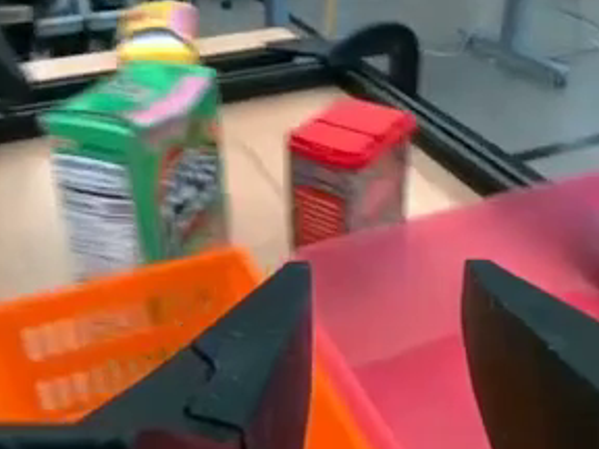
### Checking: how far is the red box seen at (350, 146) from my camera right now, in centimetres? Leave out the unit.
32.2

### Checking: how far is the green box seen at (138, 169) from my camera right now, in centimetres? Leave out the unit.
26.5

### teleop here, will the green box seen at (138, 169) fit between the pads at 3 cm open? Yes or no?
no

